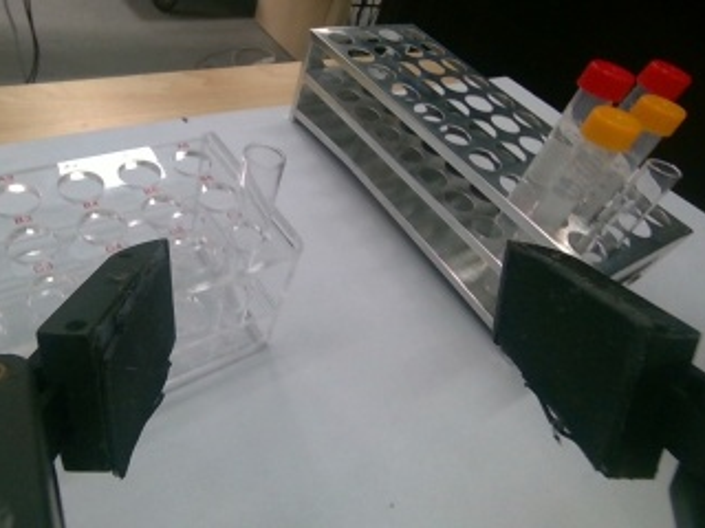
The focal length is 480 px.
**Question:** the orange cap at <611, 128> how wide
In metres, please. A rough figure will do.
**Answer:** A grasp on the orange cap at <611, 128> requires a jaw opening of about 0.02 metres.

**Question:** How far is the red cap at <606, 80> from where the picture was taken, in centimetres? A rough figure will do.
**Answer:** The red cap at <606, 80> sits 22 centimetres from the camera.

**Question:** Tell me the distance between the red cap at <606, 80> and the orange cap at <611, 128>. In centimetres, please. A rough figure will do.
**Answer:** The actual distance between the red cap at <606, 80> and the orange cap at <611, 128> is close to 4 centimetres.

